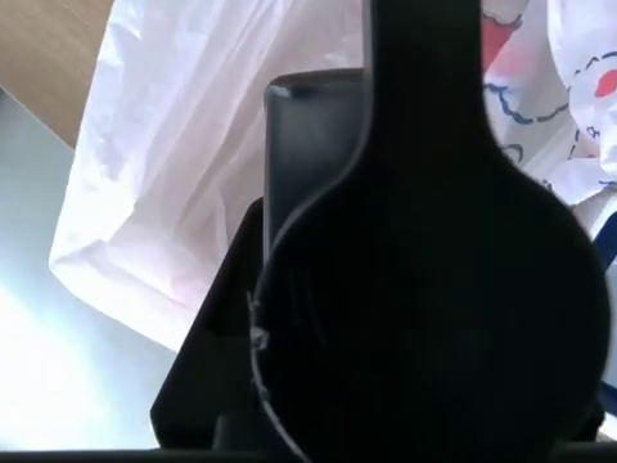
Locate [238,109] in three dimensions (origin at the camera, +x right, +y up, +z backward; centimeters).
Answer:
(-4.7, 8.1, -28.0)

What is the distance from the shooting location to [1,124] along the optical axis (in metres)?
1.448

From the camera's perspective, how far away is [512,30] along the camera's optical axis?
239mm

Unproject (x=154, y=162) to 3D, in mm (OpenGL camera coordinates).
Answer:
(-88, 39, -239)

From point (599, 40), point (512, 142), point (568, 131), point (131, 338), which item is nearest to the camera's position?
point (599, 40)

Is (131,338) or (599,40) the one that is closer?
(599,40)

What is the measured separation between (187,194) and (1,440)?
5.366 ft

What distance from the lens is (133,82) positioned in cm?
21.5

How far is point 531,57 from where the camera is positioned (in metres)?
0.231

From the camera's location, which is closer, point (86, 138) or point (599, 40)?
point (599, 40)

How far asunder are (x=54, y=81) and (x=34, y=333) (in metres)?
1.262

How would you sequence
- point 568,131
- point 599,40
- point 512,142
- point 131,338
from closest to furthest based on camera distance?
1. point 599,40
2. point 568,131
3. point 512,142
4. point 131,338

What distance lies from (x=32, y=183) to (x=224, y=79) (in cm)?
145.3

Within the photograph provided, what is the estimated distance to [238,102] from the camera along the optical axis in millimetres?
275

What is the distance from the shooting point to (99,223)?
24.0 centimetres

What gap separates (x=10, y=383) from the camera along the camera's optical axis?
55.03 inches

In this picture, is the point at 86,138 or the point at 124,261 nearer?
the point at 86,138

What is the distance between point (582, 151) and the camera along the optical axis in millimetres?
173

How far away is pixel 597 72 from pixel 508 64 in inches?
3.39

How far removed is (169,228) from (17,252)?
1428mm

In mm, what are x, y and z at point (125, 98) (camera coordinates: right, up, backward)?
(-95, 69, -216)

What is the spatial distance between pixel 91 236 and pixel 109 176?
0.040m

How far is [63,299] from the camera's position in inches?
52.52
